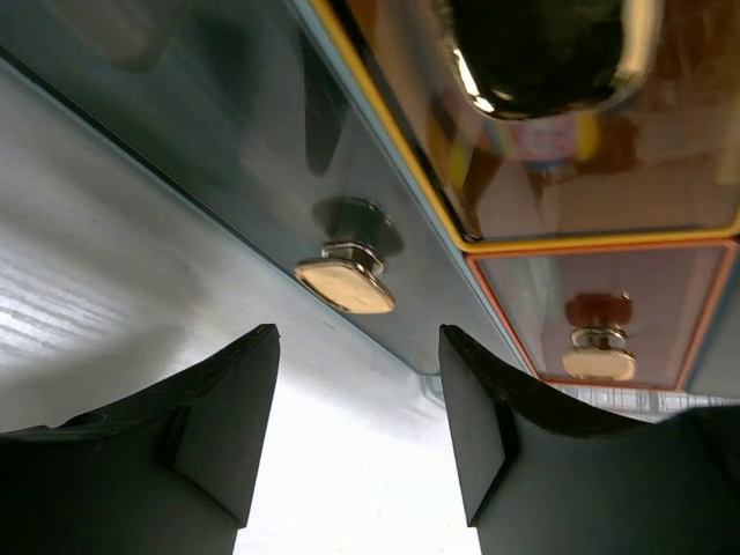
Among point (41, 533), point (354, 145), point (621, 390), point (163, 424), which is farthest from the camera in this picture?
point (621, 390)

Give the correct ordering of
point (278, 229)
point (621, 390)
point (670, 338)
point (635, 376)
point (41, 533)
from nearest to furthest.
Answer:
point (41, 533) → point (278, 229) → point (670, 338) → point (635, 376) → point (621, 390)

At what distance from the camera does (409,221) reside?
0.133 metres

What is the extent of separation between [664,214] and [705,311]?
0.208 ft

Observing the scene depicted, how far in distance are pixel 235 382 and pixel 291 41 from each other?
7.3 centimetres

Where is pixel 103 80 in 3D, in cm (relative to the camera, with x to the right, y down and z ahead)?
(-6.2, -4.7, 10.3)

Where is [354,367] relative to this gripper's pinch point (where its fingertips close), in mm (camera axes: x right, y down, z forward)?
(-4, 29, 97)

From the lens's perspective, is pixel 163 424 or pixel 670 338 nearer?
pixel 163 424

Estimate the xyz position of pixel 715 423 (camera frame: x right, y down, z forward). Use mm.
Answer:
(25, 10, 33)

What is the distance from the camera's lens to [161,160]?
0.130m

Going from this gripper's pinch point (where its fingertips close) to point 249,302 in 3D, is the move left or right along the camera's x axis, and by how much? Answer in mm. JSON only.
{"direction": "left", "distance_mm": 43}

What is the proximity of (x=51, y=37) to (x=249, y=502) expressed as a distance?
0.116 meters

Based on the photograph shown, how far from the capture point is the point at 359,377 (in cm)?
25.1

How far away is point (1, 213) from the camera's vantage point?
0.106 metres

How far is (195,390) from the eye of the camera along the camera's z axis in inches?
3.54

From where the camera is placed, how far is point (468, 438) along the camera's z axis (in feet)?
0.331

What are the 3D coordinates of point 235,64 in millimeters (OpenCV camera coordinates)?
(-28, -44, 90)

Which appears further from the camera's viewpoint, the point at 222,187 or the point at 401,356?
the point at 401,356

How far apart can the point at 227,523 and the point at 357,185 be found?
0.086 meters

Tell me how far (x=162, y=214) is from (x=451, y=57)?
0.350 ft

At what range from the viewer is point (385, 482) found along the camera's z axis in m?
0.274

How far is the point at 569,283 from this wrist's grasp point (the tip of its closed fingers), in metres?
0.074

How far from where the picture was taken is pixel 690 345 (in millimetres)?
179

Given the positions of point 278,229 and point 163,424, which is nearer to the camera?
point 163,424

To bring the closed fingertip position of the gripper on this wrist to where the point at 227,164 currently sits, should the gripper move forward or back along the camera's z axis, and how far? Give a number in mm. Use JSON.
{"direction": "back", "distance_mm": 25}

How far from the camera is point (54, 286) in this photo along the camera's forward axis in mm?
116

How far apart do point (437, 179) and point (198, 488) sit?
3.36 inches
